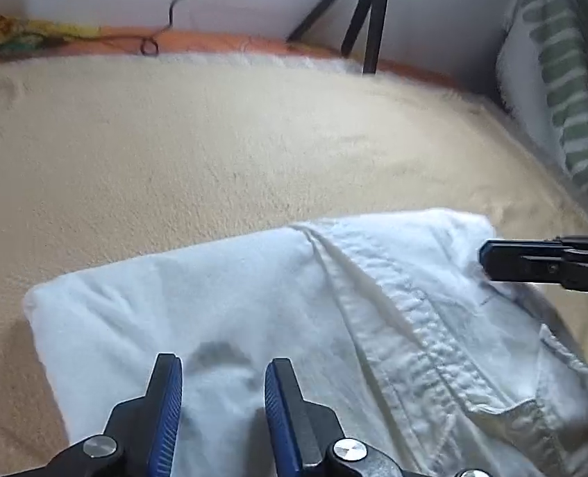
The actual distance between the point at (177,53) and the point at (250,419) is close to 343 millimeters.
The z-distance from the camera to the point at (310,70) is 434 millimeters.
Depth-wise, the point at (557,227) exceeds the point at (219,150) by 174 millimeters.
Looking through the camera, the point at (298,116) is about 328 millimeters away.
